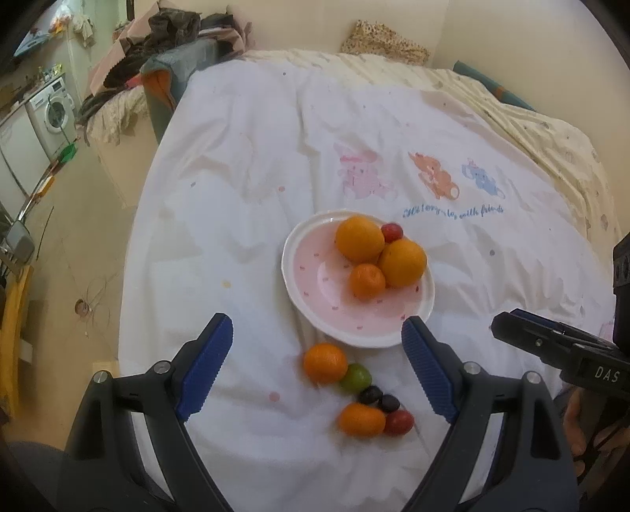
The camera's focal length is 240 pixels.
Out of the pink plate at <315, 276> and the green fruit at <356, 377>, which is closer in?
I'd say the green fruit.

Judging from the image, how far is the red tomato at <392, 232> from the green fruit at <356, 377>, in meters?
About 0.187 m.

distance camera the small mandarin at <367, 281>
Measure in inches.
It's 10.6 in away.

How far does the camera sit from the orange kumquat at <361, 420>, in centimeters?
The orange kumquat at <361, 420> sits about 17.7 cm away.

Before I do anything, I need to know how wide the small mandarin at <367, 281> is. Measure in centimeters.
About 4.4 cm, judging by the image.

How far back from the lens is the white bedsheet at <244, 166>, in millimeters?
Looks like 371 mm.

